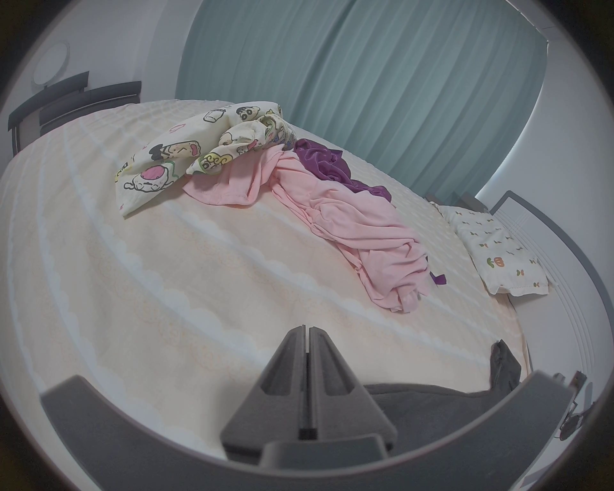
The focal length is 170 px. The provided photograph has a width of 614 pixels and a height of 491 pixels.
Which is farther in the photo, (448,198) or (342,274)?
(448,198)

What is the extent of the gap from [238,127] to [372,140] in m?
1.25

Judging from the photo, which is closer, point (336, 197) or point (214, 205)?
point (214, 205)

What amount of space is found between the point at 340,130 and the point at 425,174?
29.60 inches

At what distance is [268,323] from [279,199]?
0.581ft

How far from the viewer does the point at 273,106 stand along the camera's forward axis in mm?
240

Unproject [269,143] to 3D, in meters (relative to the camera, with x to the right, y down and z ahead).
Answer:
(-0.057, -0.157, 0.228)

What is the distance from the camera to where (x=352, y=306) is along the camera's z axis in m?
0.16

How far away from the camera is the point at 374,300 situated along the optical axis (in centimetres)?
17.6

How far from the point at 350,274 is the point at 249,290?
0.12 m

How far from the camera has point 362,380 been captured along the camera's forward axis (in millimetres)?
112

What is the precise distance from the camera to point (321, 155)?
0.23m

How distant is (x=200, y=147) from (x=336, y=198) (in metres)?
0.18

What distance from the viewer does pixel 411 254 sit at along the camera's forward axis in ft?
0.55

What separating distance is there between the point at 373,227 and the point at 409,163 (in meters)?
1.30

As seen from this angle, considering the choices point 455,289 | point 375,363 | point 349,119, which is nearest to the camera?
point 375,363

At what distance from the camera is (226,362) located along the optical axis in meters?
0.09

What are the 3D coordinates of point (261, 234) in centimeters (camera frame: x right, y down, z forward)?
(-5.0, -1.2, 18.1)

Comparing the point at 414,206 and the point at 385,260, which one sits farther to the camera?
the point at 414,206

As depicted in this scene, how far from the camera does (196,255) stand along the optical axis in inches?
5.25

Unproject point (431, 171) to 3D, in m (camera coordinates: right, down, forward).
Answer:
(0.990, -0.586, 1.053)

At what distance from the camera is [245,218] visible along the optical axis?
18.9 cm

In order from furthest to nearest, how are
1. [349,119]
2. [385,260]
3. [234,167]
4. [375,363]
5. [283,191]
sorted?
[349,119] > [283,191] > [234,167] > [385,260] > [375,363]
